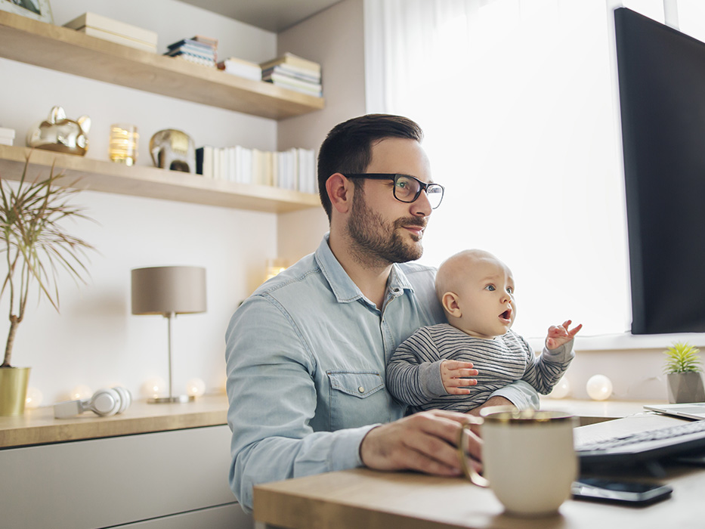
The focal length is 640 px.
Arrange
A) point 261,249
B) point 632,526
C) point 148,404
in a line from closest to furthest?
1. point 632,526
2. point 148,404
3. point 261,249

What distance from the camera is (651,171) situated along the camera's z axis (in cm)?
71

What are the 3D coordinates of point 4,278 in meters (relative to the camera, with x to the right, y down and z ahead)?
(-1.49, 0.06, 2.91)

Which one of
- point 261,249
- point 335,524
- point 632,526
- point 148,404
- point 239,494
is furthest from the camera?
point 261,249

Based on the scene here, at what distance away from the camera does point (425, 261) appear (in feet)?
9.86

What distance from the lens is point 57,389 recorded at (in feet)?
9.82

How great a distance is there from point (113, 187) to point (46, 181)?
40cm

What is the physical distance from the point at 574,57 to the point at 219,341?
7.46ft

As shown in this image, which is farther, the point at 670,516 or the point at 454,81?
the point at 454,81

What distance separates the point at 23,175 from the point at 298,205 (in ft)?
4.58

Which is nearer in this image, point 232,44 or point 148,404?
point 148,404

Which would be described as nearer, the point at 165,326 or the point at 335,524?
the point at 335,524

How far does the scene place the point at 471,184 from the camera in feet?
9.44

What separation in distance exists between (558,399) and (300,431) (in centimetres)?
169

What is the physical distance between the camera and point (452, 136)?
296 cm

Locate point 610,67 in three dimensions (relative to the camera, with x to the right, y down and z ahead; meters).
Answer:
(0.99, -0.76, 2.41)

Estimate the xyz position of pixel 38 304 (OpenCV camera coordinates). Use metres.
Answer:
(-1.39, 0.18, 2.99)

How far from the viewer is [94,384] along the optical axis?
10.2ft

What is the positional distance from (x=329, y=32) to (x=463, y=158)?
1.29 metres

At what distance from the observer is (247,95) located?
346 cm

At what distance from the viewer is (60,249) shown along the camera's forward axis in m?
3.03

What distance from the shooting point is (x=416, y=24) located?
314 centimetres

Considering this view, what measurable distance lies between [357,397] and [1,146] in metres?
2.05
